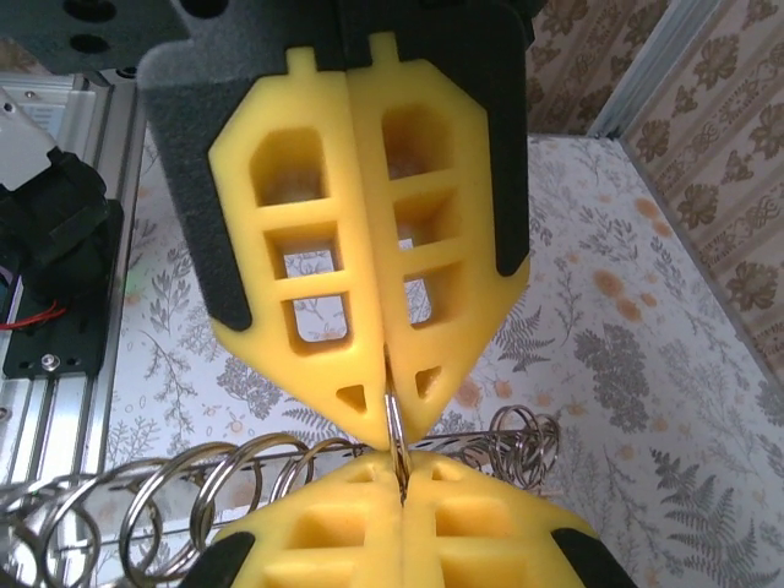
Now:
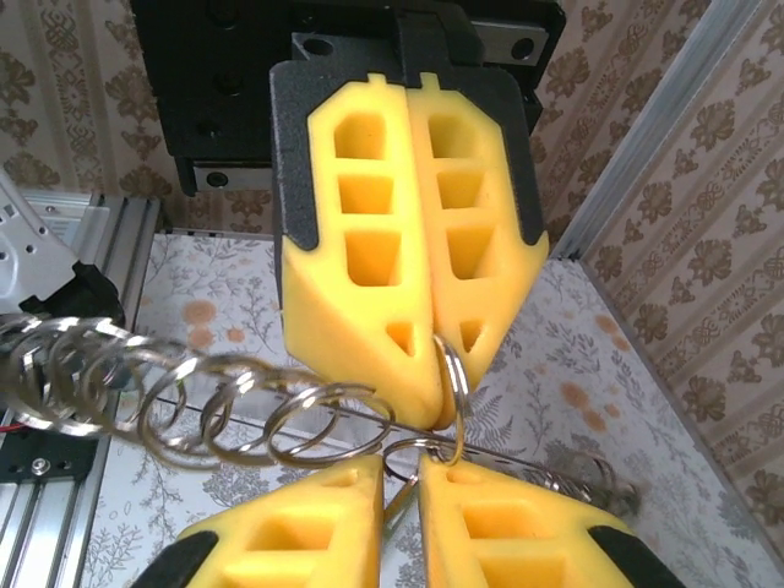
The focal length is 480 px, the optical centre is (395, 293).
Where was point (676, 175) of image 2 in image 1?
[747, 24]
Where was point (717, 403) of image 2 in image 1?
[766, 291]
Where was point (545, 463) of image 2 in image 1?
[574, 354]
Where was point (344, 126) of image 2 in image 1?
moved
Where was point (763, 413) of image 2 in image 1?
out of view
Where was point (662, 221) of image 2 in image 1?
[722, 85]
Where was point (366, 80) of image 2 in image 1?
moved
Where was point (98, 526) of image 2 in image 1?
[115, 419]
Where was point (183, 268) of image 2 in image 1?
hidden
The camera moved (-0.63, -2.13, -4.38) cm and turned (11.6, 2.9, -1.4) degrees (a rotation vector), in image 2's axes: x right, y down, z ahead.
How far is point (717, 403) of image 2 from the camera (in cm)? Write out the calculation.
Match in image 1: (766, 291)
Lens distortion: small
Corrected for the turn = (766, 291) rotated by (-11.6, -2.9, 1.4) degrees = (735, 396)
Shift in x = 735 - 717 = 18 px
Pixels from centre = 735 - 395 = 340 px
Depth = (focal length * move right - pixels from centre * move ahead) / shift = (480 * (-0.63) - 340 * (-4.38)) / 18 = (-302.4 - (-1489.2)) / 18 = 1186.8 / 18 = 65.9 cm
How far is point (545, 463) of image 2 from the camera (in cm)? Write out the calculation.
Match in image 1: (574, 354)
Lens distortion: small
Corrected for the turn = (574, 354) rotated by (-11.6, -2.9, 1.4) degrees = (552, 459)
Shift in x = 552 - 545 = 7 px, too small to triangulate
Estimated depth ~ 55.8 cm
